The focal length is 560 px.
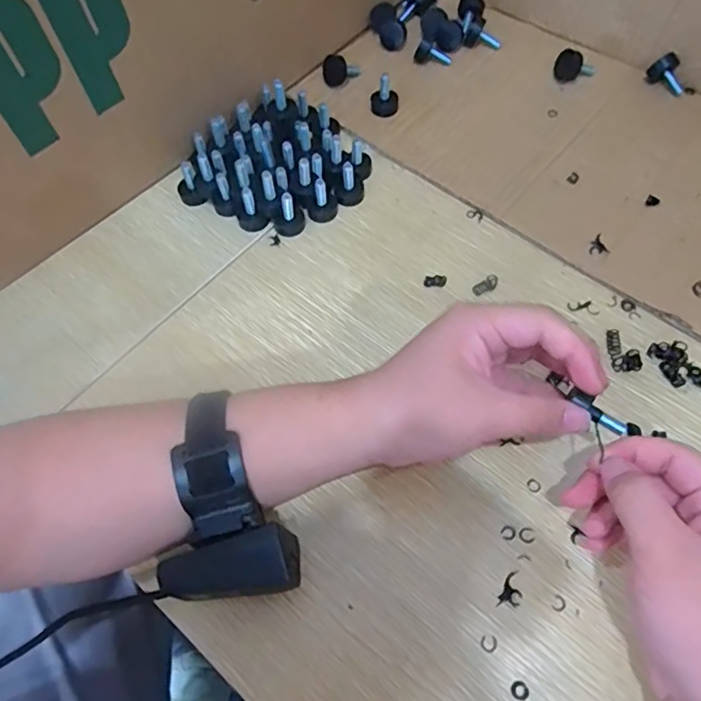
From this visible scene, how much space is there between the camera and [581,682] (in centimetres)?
29.6

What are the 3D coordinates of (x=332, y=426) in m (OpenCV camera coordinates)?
(-0.009, 0.039, 0.290)

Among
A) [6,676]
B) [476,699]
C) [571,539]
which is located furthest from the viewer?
[6,676]

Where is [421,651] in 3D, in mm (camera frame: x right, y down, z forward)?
(39, 162, 304)

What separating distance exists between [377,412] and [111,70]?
0.30 meters

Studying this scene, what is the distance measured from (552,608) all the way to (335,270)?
0.869 feet

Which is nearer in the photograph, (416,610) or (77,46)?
(416,610)

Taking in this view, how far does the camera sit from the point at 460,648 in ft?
0.99

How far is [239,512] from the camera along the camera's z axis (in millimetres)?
297

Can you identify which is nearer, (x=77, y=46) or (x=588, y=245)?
(x=77, y=46)

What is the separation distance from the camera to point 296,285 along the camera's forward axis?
0.42 m

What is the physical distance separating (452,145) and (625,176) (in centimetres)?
14.2

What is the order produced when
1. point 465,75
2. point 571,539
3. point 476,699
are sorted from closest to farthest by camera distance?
point 476,699
point 571,539
point 465,75

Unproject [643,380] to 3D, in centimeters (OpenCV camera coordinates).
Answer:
(19.5, 2.0, 37.4)

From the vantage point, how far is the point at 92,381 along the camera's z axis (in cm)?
39.0

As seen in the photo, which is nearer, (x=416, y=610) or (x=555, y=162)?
(x=416, y=610)

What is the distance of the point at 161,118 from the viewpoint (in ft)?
1.43

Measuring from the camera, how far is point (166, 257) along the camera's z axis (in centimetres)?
43.6

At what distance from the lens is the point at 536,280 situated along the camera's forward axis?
41.8cm

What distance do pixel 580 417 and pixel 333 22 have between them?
42.7cm

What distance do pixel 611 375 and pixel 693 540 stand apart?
15.1 cm

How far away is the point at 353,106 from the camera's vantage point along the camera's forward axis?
0.51 metres

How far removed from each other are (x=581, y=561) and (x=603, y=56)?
0.45m
